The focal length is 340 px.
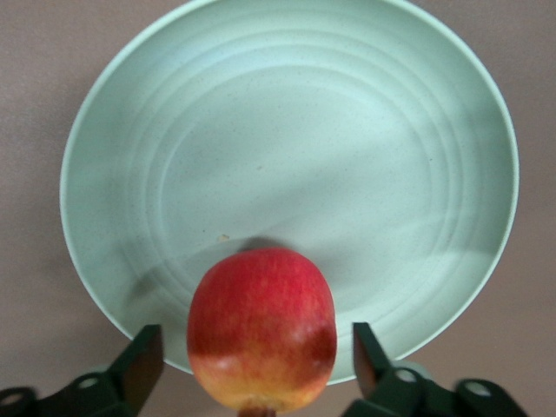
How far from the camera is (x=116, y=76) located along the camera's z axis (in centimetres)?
13.5

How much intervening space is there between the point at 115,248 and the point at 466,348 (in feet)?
0.841

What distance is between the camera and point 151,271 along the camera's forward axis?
0.640ft

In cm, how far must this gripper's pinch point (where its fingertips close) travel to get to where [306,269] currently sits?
3.8

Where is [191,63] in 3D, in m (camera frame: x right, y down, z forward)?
(-0.040, -0.066, 0.151)

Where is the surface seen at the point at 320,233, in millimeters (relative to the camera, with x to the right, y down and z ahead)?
(23, 13, 194)

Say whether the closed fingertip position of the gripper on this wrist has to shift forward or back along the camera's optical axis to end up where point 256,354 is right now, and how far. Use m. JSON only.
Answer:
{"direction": "back", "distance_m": 0.023}

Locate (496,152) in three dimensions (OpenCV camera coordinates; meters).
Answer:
(0.104, -0.028, 0.160)

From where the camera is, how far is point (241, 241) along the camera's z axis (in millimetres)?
195

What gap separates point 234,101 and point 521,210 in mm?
182

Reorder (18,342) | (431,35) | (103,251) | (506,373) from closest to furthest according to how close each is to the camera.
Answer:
(431,35) → (103,251) → (18,342) → (506,373)

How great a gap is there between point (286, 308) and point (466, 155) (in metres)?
0.119

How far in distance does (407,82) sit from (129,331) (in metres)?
0.202

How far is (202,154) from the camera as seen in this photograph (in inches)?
6.76

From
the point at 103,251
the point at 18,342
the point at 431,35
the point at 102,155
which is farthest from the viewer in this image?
the point at 18,342

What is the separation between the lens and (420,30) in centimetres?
13.6

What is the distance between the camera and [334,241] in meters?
0.197

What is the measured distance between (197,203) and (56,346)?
153mm

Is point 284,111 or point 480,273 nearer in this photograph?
point 284,111

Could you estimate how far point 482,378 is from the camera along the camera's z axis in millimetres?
269

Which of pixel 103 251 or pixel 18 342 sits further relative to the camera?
pixel 18 342

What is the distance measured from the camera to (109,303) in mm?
190

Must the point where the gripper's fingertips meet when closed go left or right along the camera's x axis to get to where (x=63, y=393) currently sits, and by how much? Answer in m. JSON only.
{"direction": "left", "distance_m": 0.055}

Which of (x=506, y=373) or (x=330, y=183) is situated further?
(x=506, y=373)

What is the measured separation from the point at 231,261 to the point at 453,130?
0.423 feet

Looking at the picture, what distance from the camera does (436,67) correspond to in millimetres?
148

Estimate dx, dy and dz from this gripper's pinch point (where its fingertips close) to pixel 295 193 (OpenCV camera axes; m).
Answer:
(0.019, -0.069, 0.020)
